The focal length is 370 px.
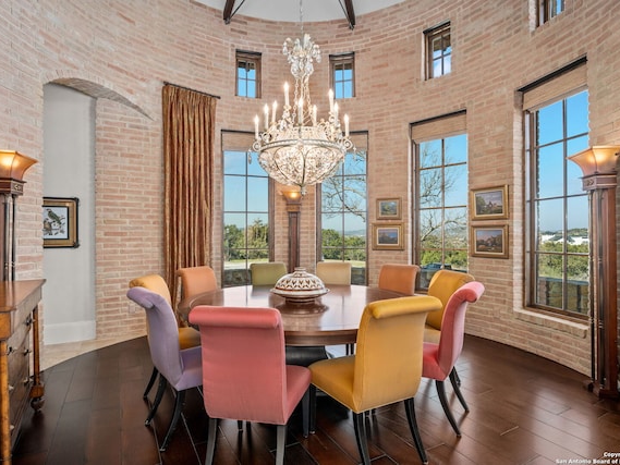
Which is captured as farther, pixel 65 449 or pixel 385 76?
pixel 385 76

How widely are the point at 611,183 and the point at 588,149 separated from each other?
30 centimetres

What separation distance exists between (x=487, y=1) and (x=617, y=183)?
269 cm

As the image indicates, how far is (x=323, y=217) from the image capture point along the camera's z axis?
226 inches

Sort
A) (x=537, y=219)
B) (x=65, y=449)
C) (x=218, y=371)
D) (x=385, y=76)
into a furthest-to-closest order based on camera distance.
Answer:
(x=385, y=76) → (x=537, y=219) → (x=65, y=449) → (x=218, y=371)

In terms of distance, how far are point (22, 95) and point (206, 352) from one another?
3050mm

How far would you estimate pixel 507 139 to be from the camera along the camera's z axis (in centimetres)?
421

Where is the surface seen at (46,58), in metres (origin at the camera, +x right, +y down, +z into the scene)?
(-2.49, -1.65, 3.47)

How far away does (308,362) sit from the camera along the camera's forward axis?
2848 millimetres

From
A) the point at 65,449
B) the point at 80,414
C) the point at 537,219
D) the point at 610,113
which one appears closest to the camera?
the point at 65,449

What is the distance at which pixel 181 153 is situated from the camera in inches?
189

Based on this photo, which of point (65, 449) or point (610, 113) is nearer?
point (65, 449)

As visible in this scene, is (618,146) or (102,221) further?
(102,221)

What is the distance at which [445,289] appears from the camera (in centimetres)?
302

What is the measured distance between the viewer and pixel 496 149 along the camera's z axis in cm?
431

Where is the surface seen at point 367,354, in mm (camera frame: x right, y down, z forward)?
(287, 610, 1881)

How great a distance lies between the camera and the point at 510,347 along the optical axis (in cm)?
410

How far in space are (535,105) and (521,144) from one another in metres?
0.41

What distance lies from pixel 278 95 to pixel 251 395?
470 centimetres

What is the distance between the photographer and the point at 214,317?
1692 mm

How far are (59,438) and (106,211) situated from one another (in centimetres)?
274

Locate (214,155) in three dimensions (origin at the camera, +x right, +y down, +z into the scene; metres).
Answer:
(-1.33, -1.07, 5.16)

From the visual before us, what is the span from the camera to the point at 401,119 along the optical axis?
5.20 m
